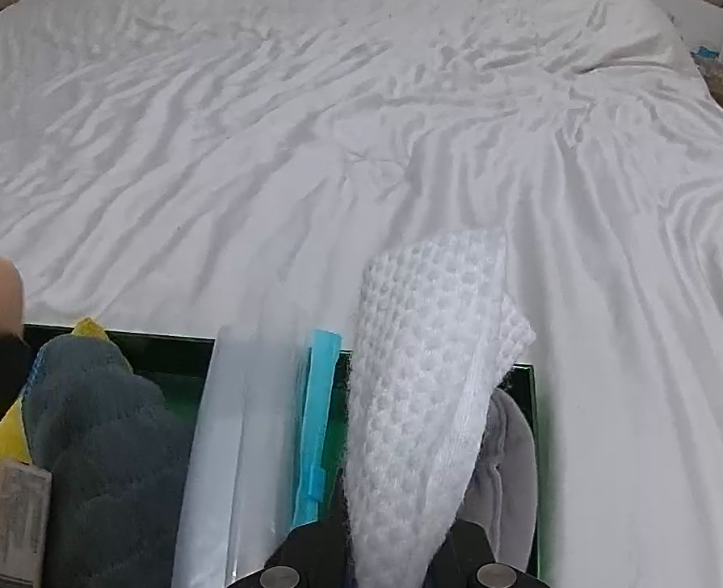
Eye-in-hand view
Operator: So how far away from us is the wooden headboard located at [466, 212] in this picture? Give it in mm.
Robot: I'd need a view that shows the wooden headboard, and this one doesn't.
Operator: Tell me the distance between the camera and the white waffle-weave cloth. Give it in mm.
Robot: The white waffle-weave cloth sits about 90mm away.
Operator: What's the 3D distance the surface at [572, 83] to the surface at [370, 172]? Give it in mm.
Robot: It's about 311mm.
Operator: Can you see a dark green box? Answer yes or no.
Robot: Yes.
